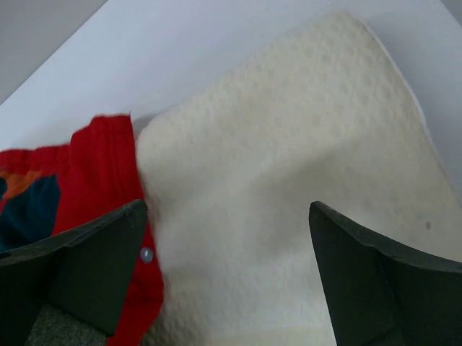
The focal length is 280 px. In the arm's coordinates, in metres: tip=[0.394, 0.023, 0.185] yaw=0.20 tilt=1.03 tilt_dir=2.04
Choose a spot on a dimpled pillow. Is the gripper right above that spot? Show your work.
Dimpled pillow: pixel (289, 180)
Where the gripper would land: (276, 204)
Offset right in the image ~ 0.011 m
Offset up in the image ~ 0.020 m
Image right, in the arm's axes = (cos(yaw), sin(yaw)) = (cos(0.20), sin(0.20)) = (0.980, 0.199)
Image up, in the arm's axes = (-sin(yaw), cos(yaw)) = (-0.199, 0.980)
Move = offset right * image right + offset up * image up = 0.011 * (0.980, 0.199) + 0.020 * (-0.199, 0.980) = (0.007, 0.022) m
Target = tip + move = (0.394, 0.023) + (0.007, 0.022) = (0.401, 0.045) m
Distance to move = sqrt(0.007**2 + 0.022**2) = 0.023 m
Lined up (within 0.02 m)? 0.023 >= 0.02, so no
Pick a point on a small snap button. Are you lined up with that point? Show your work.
Small snap button: pixel (147, 254)
Where the gripper would land: (276, 204)
Offset right in the image ~ -0.122 m
Offset up in the image ~ -0.046 m
Image right, in the arm's axes = (cos(yaw), sin(yaw)) = (cos(0.20), sin(0.20)) = (0.980, 0.199)
Image up, in the arm's axes = (-sin(yaw), cos(yaw)) = (-0.199, 0.980)
Move = offset right * image right + offset up * image up = -0.122 * (0.980, 0.199) + (-0.046) * (-0.199, 0.980) = (-0.110, -0.069) m
Target = tip + move = (0.394, 0.023) + (-0.110, -0.069) = (0.284, -0.046) m
Distance to move = sqrt((-0.110)**2 + (-0.069)**2) = 0.130 m
Lined up (within 0.02 m)? 0.130 >= 0.02, so no
